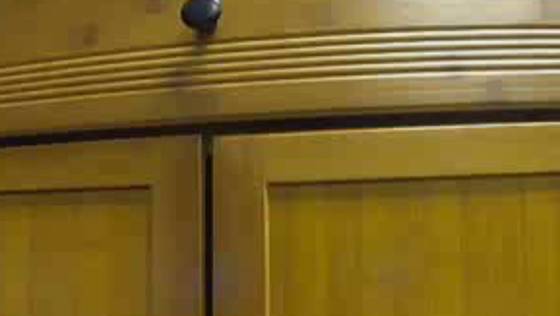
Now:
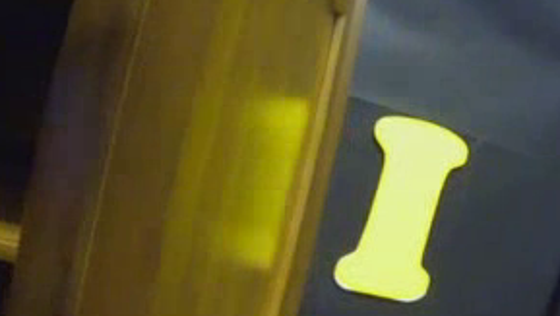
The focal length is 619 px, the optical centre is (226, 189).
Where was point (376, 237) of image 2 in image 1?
out of view
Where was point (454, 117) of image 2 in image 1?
out of view
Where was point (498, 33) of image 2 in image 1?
out of view
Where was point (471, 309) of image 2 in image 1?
out of view
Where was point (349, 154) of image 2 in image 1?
out of view
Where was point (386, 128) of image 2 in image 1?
out of view
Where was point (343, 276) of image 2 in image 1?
out of view
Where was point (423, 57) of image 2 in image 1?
out of view
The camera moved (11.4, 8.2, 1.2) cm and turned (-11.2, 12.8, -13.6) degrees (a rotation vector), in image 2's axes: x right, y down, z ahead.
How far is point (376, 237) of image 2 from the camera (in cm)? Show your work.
Same point in image 1: out of view, so can't triangulate
Depth ≈ 92.7 cm
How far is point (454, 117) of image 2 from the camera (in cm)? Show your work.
Same point in image 1: out of view, so can't triangulate
Depth ≈ 91.5 cm
